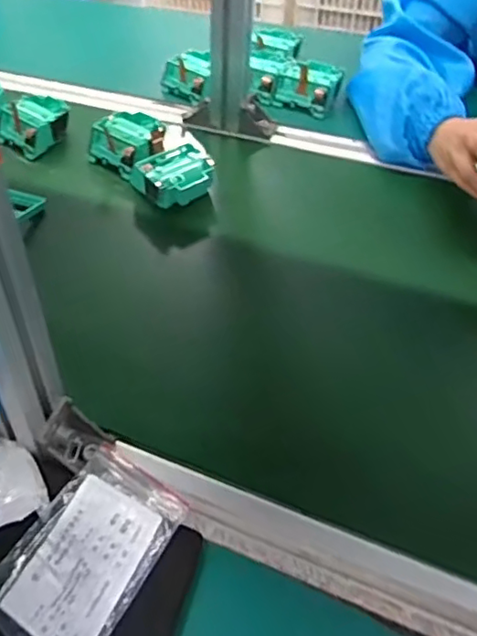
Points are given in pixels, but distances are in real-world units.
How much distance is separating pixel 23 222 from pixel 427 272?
418 mm

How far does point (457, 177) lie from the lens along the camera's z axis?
0.59m

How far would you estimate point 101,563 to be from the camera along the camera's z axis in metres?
0.40

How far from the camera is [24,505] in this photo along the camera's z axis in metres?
0.40

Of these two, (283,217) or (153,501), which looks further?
(283,217)

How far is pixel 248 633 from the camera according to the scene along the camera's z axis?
0.39 m

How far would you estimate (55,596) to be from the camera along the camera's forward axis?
38.9 centimetres

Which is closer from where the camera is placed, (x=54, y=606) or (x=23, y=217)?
(x=54, y=606)

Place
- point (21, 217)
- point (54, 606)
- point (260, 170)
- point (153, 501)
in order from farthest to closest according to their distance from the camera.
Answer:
point (260, 170) → point (21, 217) → point (153, 501) → point (54, 606)

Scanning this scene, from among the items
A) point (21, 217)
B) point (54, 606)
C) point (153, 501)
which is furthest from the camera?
point (21, 217)

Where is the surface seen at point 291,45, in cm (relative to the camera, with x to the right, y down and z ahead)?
(8.0, -39.4, 78.3)

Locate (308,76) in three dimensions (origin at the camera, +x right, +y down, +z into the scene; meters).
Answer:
(0.092, -0.314, 0.715)

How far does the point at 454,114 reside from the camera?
639 mm

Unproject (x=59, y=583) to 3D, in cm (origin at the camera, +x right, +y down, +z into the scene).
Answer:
(-11.1, 15.3, 39.2)

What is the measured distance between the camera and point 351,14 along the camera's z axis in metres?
1.34

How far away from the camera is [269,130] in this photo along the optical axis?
701 mm

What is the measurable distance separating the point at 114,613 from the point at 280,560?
4.26 inches

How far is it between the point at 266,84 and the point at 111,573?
0.58 metres

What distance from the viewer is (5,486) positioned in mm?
398

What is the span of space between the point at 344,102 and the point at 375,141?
12.4 cm

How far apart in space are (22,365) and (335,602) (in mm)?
235

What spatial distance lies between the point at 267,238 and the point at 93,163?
0.23 m

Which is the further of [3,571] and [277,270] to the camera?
[277,270]
